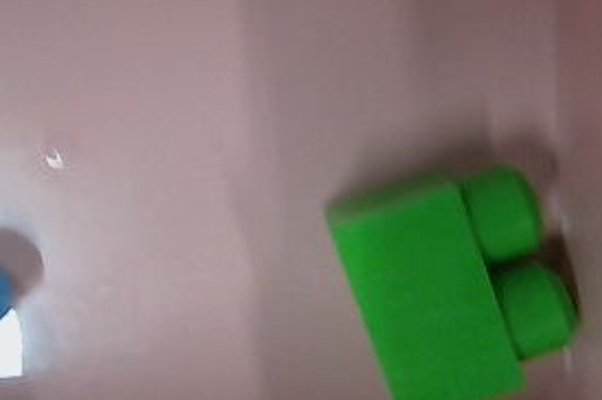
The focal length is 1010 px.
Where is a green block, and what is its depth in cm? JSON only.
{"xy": [452, 322], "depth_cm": 28.4}
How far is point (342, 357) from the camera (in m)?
0.320
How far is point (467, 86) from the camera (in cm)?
30.6
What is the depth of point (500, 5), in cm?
30.2
